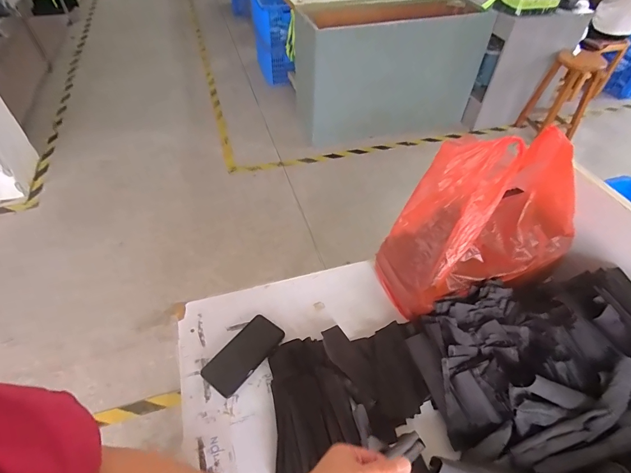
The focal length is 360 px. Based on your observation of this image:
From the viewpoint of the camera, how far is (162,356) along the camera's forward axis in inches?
58.66

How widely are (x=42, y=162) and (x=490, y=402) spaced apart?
277.6cm

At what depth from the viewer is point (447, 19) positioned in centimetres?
243.2

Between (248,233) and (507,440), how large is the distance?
1720 millimetres

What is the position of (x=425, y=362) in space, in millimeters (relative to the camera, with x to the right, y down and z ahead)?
(196, 226, 635)

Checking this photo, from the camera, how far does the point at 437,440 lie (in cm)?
61.6

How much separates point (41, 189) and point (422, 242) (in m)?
2.296

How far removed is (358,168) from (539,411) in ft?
6.383

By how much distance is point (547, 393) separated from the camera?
1.827 ft

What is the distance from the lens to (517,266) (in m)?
0.707

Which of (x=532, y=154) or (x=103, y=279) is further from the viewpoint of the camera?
(x=103, y=279)

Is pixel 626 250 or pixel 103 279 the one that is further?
pixel 103 279

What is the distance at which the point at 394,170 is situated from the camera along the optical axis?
7.482 ft

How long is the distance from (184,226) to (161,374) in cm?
85.5

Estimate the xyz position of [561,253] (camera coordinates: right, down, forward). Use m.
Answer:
(0.503, 0.035, 0.727)

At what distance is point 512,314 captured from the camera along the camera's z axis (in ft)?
2.176

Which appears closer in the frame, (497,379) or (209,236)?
(497,379)

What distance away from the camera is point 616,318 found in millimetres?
596

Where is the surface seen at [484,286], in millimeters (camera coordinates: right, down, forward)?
(324, 96, 681)

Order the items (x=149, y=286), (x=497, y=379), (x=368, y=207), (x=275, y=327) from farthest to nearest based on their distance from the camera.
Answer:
1. (x=368, y=207)
2. (x=149, y=286)
3. (x=275, y=327)
4. (x=497, y=379)

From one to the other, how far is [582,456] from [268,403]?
1.635 ft

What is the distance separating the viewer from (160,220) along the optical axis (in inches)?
80.13

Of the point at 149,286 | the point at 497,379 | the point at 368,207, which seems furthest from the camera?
the point at 368,207
